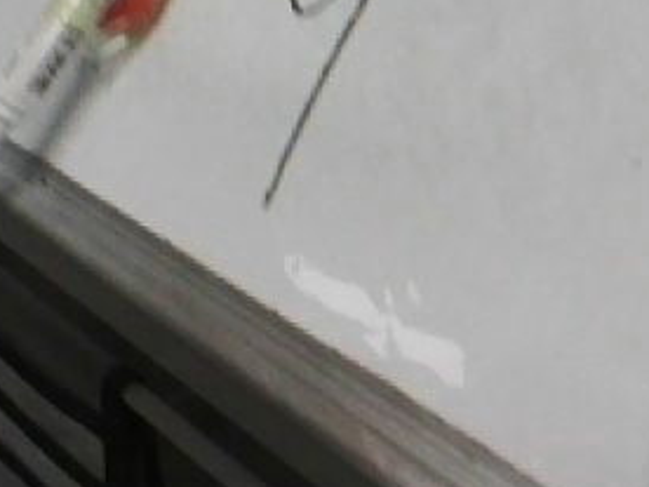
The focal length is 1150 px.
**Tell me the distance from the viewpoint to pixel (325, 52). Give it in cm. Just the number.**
30.4

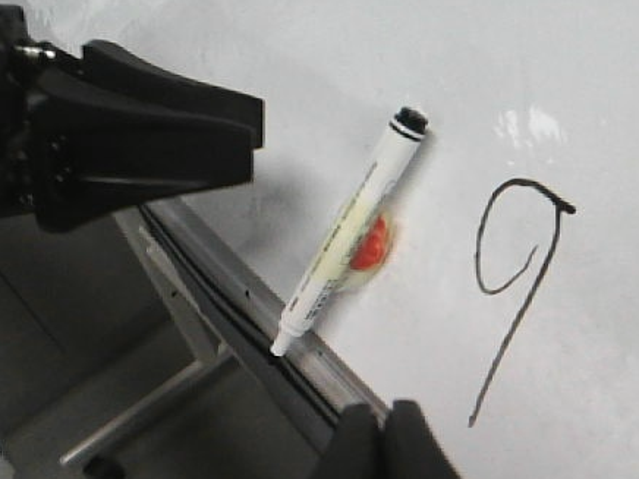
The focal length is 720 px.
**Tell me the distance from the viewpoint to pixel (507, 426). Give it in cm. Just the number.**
27.8

